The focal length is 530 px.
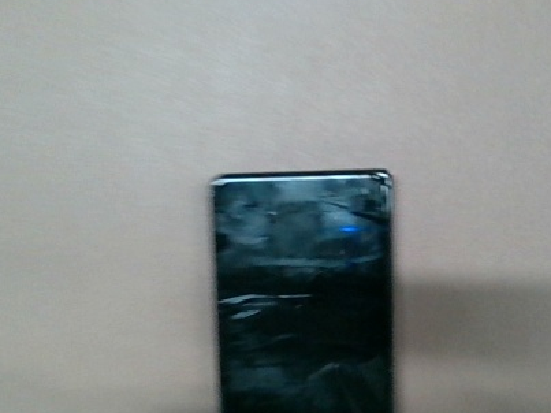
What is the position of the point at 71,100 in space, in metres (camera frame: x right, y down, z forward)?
(-0.084, -0.044, 0.232)

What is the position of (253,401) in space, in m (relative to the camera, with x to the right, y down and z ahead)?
(-0.009, 0.081, 0.214)

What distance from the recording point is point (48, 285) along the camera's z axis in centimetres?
23.5

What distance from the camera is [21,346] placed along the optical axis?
238 millimetres

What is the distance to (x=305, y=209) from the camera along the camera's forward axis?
0.684 ft

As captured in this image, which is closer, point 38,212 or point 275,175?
point 275,175

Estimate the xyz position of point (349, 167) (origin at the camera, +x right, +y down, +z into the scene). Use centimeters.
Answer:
(3.0, -1.6, 21.5)

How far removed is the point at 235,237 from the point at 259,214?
0.044ft

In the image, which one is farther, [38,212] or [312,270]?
[38,212]

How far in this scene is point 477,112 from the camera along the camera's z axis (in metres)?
0.207

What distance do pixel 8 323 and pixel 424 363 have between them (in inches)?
7.13

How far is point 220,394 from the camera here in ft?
0.712

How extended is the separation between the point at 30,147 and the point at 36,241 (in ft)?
0.132

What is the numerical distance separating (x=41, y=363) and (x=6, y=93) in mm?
117

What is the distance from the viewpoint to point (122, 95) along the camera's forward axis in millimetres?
229

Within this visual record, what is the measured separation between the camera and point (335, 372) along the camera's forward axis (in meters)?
0.208

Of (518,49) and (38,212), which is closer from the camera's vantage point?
(518,49)

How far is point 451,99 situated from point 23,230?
18.8 cm

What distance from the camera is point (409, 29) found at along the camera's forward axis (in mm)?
211

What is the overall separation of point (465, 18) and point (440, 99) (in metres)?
0.032

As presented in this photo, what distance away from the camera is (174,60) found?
0.739 ft
